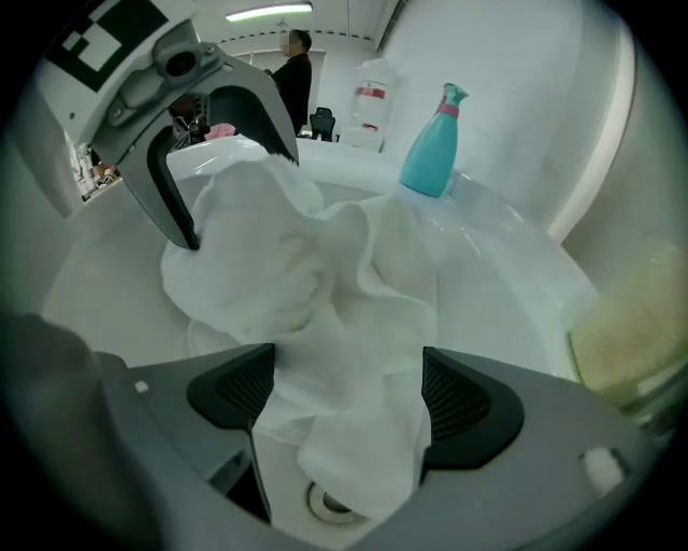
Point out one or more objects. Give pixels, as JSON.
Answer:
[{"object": "towel", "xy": [323, 323]}, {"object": "drain", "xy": [327, 502]}]

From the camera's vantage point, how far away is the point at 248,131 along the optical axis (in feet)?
0.336

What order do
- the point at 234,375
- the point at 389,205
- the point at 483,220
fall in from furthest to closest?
the point at 483,220, the point at 389,205, the point at 234,375

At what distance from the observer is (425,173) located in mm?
224

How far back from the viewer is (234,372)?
0.152ft

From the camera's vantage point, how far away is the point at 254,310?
0.089m

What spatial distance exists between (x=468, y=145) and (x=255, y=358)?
1.466 feet

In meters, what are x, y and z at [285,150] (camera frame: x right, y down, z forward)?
(-0.052, -0.102, 0.117)

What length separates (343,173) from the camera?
24.8 centimetres

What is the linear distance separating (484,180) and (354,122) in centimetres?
110.5

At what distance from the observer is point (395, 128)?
0.705 m

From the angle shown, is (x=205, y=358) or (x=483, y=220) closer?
(x=205, y=358)

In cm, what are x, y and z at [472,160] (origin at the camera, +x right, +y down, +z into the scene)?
(24.5, -20.7, 23.0)

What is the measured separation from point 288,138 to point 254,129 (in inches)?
1.21

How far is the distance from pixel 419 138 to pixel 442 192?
98 mm

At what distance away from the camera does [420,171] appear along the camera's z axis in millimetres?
226

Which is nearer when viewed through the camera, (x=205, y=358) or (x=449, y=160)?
(x=205, y=358)

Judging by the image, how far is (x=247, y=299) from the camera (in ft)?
0.294
